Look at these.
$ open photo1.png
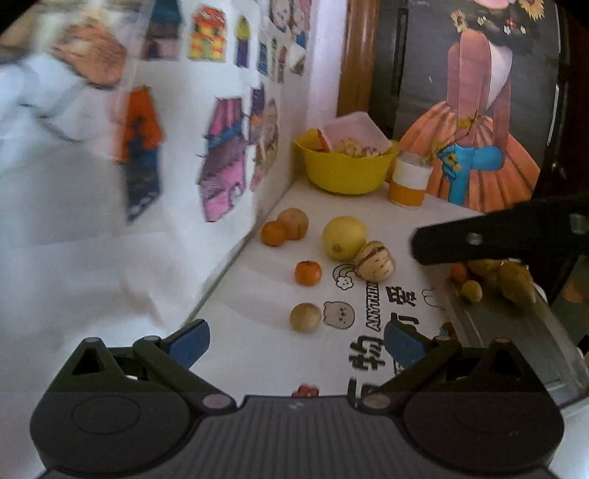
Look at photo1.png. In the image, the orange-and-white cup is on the right.
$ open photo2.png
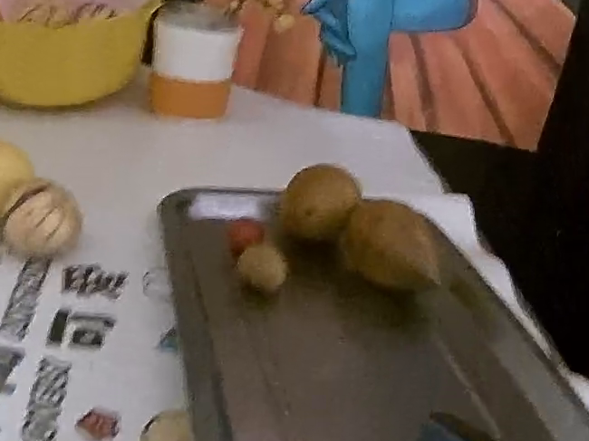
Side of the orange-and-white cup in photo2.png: left.
